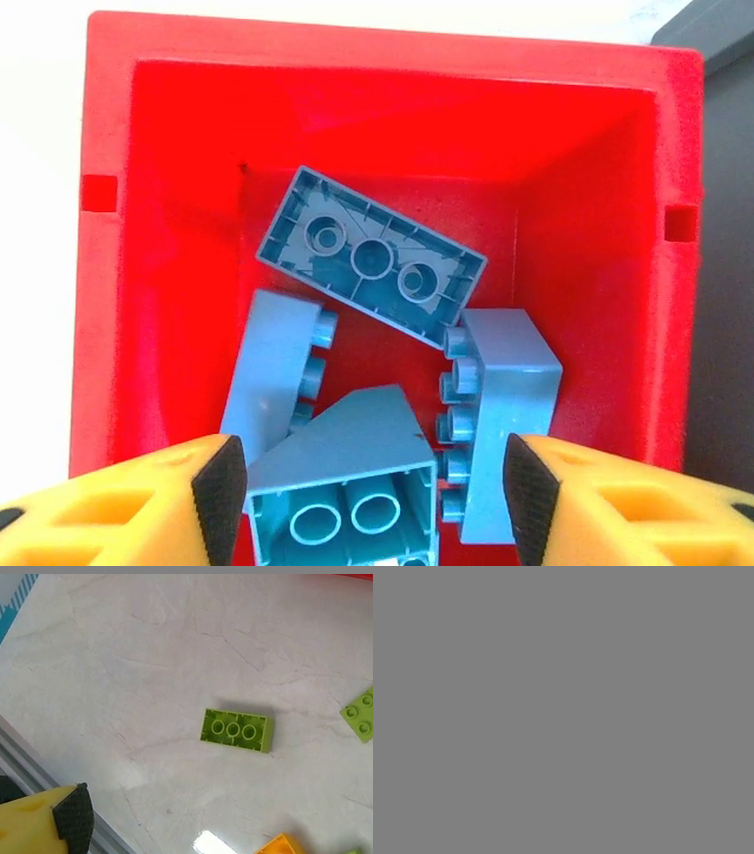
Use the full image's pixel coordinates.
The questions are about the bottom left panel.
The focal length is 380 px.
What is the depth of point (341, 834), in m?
0.299
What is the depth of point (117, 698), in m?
0.447
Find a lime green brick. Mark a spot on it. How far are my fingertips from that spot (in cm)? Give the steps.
Where the fingertips would meet: at (233, 804), depth ≈ 9.3 cm
Lime green brick: at (236, 729), depth ≈ 35.2 cm
Forward = object depth - fingertip depth = 35.2 - 9.3 = 25.9 cm
Right of the fingertips ≈ 0.8 cm
Down from the fingertips ≈ 2.9 cm
Distance = √(forward² + right² + down²) = √(25.9² + 0.8² + 2.9²) = 26.1 cm
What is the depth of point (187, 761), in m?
0.380
